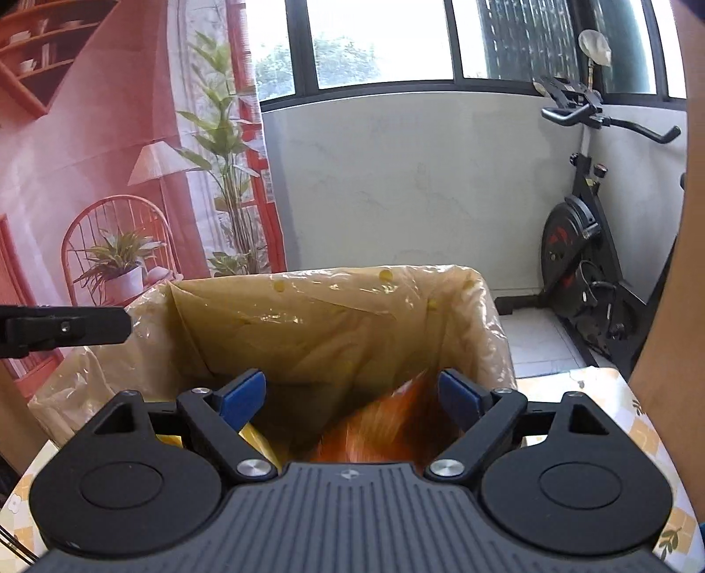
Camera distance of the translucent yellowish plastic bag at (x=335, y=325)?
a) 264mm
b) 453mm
a)
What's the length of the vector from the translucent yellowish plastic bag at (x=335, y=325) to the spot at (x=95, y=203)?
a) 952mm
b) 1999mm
a)
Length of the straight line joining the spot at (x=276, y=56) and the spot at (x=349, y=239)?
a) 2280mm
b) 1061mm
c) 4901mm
b)
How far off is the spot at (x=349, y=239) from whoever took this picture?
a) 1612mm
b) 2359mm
a)
